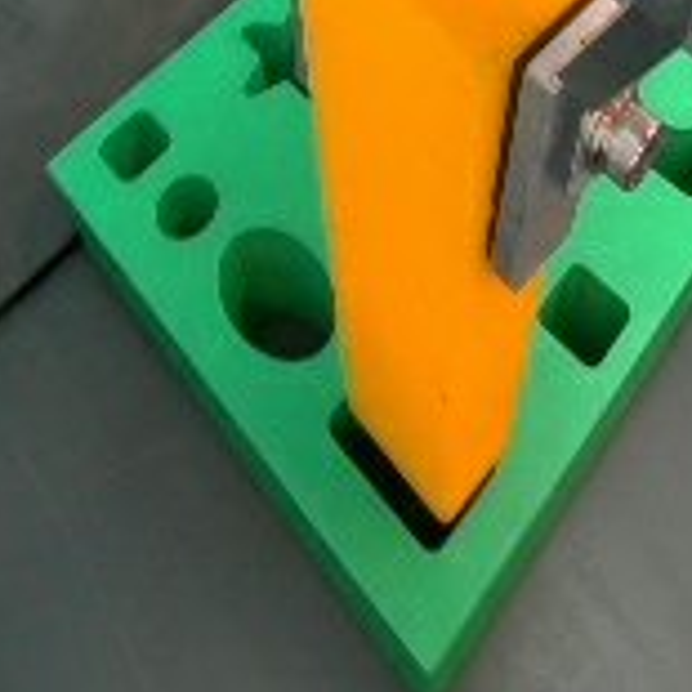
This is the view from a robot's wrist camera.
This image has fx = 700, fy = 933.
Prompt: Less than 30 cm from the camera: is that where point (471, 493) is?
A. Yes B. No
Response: A

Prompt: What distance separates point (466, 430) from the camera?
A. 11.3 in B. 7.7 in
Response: B

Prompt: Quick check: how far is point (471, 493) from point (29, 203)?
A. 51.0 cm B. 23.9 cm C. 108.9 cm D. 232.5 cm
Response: B

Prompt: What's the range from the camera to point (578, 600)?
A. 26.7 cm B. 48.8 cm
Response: A

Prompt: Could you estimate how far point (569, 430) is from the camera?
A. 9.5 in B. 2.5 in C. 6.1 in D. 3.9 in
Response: A

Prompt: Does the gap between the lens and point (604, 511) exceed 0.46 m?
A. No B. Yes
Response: A

